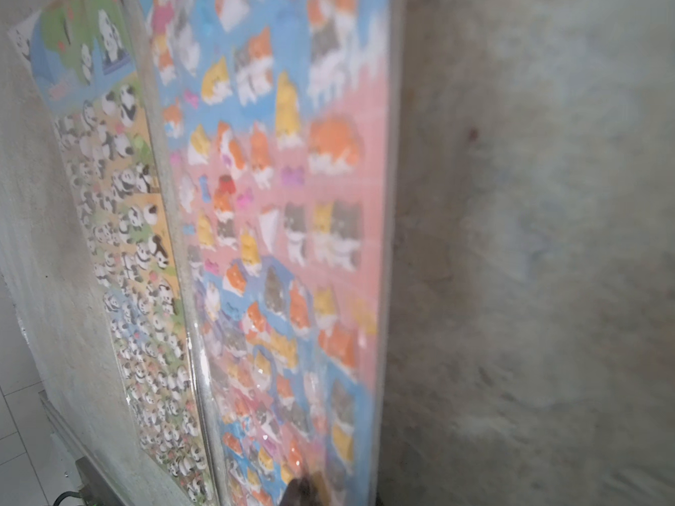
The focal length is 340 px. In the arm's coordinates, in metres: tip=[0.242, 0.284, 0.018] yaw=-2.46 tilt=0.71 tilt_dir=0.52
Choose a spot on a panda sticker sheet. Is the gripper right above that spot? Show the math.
Panda sticker sheet: pixel (71, 44)
Going straight down, the gripper lands at: (330, 490)
Gap right in the image ≈ -0.126 m
Gap up in the image ≈ 0.118 m
Image right, in the arm's axes = (cos(yaw), sin(yaw)) = (cos(-2.46), sin(-2.46)) = (-0.777, -0.630)
Image up, in the arm's axes = (-sin(yaw), cos(yaw)) = (0.630, -0.777)
Move = gap right · image right + gap up · image up = -0.126 · (-0.777, -0.630) + 0.118 · (0.630, -0.777) = (0.172, -0.012) m
Goal = tip + move = (0.242, 0.284) + (0.172, -0.012) = (0.414, 0.272) m
Length of the move = √(0.172² + (-0.012)²) = 0.172 m
Lined up (within 0.02 m)? 0.172 ≥ 0.02, so no
